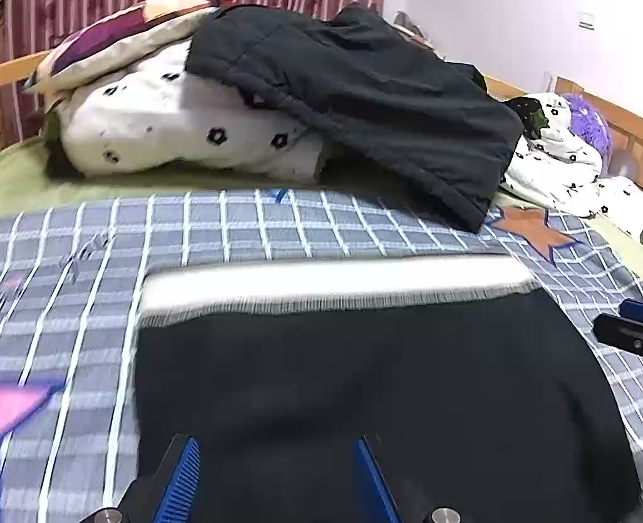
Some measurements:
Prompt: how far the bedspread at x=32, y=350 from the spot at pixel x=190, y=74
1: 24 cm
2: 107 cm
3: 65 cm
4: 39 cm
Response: 4

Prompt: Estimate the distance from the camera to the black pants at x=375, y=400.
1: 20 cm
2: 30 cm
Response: 1

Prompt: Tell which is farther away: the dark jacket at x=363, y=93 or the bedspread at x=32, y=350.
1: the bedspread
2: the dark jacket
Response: 2

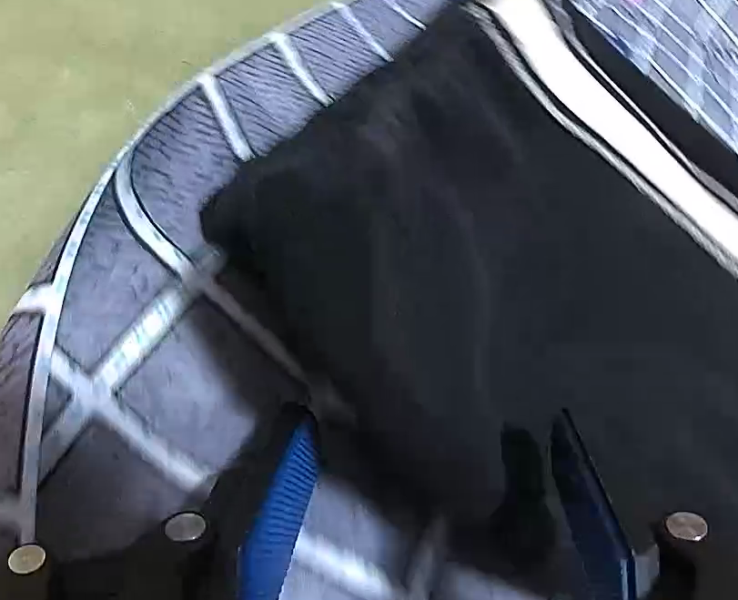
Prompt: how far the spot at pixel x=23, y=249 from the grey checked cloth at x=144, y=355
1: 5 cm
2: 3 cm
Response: 1

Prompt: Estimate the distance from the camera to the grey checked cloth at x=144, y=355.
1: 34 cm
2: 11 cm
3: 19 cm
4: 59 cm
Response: 2

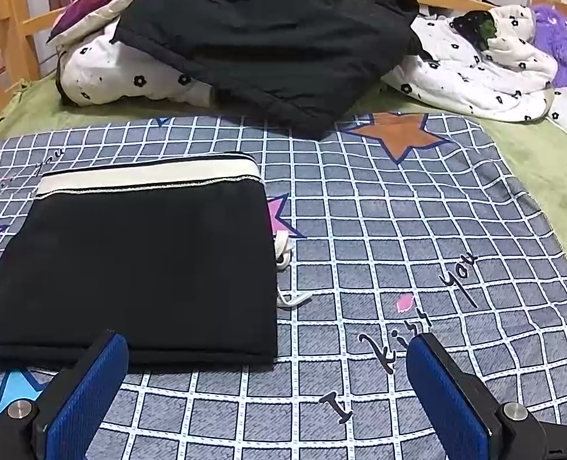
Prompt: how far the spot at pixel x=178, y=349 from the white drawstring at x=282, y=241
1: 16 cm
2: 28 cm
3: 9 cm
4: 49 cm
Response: 1

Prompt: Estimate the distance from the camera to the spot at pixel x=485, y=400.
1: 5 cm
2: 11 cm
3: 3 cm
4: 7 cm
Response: 4

